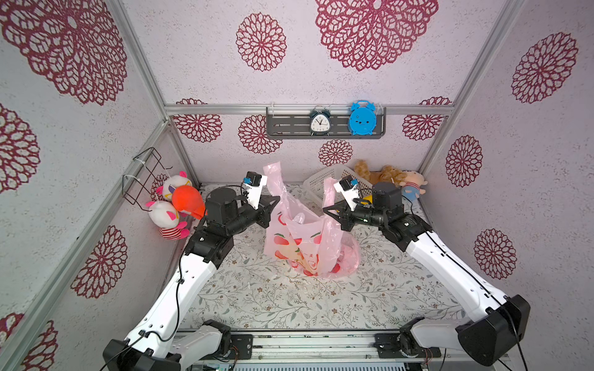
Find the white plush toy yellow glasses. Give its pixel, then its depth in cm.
(172, 182), 97.2 cm
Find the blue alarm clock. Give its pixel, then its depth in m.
(362, 118), 0.915 m
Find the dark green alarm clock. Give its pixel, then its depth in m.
(320, 123), 0.918 m
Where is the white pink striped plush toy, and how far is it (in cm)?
(163, 214), 83.9 cm
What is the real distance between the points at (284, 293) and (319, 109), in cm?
73.8
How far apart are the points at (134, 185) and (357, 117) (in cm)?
83.8
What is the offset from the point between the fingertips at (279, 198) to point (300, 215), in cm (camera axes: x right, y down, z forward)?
6.2, 5.0, -3.1
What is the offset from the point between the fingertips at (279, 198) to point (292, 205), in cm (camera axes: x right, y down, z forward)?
3.7, 2.1, 7.4
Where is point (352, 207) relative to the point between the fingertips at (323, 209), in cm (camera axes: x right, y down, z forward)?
7.3, -0.5, -7.1
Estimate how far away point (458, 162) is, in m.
0.96
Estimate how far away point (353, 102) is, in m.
0.91
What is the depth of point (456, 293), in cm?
45.6
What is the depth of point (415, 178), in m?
1.16
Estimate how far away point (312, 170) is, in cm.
121.9
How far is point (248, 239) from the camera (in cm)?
102.3
